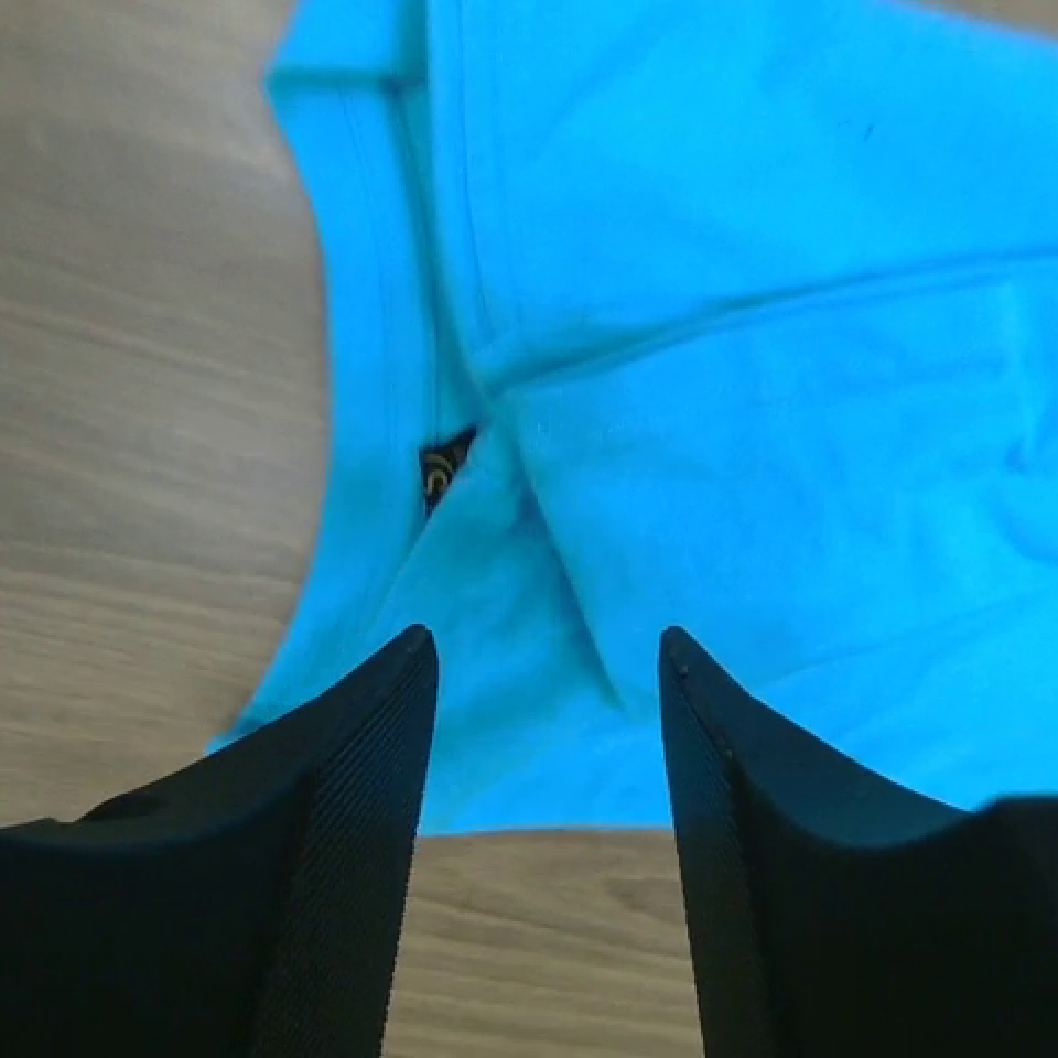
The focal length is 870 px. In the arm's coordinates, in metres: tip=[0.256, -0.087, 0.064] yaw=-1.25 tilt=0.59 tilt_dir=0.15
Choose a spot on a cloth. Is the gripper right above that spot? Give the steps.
Cloth: pixel (845, 325)
Where the gripper would land: (527, 563)
Offset right in the image ~ 0.066 m
Offset up in the image ~ 0.052 m
Image right, in the arm's axes = (cos(yaw), sin(yaw)) = (cos(-1.25), sin(-1.25)) = (0.315, -0.949)
Image up, in the arm's axes = (-sin(yaw), cos(yaw)) = (0.949, 0.315)
Move = offset right * image right + offset up * image up = 0.066 * (0.315, -0.949) + 0.052 * (0.949, 0.315) = (0.070, -0.046) m
Goal = tip + move = (0.256, -0.087) + (0.070, -0.046) = (0.326, -0.133) m
Distance to move = sqrt(0.070**2 + (-0.046)**2) = 0.084 m
Lined up (within 0.02 m)? 0.084 >= 0.02, so no
